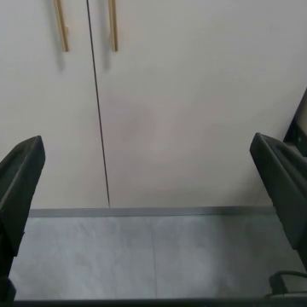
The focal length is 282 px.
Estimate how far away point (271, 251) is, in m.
0.773
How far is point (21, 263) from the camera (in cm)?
76.5
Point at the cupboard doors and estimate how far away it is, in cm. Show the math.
Location: (139, 102)
Edge pixels: (100, 103), (299, 103)
Size in the image = 299 - 100 = 199 px
Actual size ≈ 38.3 cm
Distance = focal length * actual size / size in the image = 282 * 38.3 / 199 = 54.3 cm
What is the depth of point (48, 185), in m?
0.690
